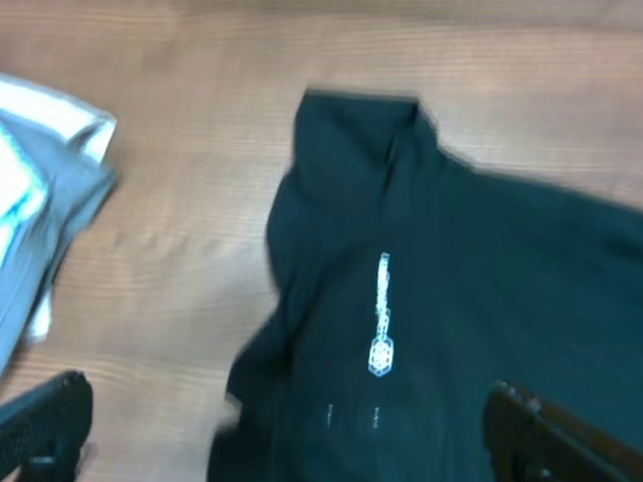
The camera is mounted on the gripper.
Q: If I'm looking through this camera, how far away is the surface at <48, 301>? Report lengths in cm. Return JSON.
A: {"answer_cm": 39.6}
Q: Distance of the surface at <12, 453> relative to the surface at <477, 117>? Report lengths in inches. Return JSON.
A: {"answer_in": 18.0}
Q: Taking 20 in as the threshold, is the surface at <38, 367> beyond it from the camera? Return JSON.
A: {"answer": false}
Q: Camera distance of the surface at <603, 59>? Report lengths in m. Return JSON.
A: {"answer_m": 0.459}
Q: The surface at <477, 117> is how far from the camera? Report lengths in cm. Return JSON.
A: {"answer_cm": 44.4}
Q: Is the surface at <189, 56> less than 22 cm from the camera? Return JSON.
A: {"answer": false}
